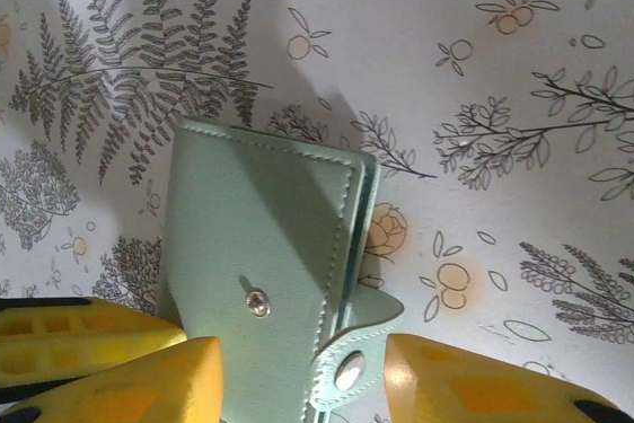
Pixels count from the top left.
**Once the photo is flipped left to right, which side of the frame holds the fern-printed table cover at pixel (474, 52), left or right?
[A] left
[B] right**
A

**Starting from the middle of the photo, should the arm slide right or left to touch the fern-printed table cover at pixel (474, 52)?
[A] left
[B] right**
B

